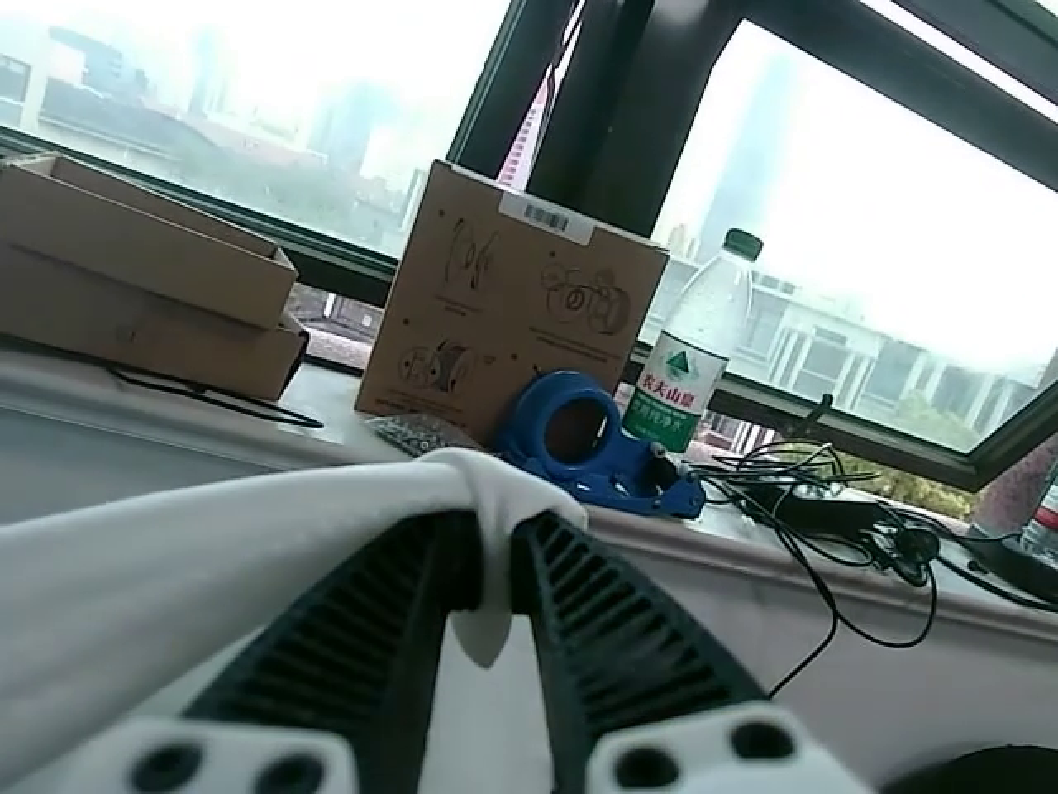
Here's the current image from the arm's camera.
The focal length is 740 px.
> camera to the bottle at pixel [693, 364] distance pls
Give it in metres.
0.598 metres, roughly.
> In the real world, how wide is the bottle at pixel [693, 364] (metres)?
It's about 0.058 metres across.
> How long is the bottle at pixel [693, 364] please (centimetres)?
Best guess, 17.5 centimetres.
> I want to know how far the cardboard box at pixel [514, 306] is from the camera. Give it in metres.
Looks like 0.514 metres.
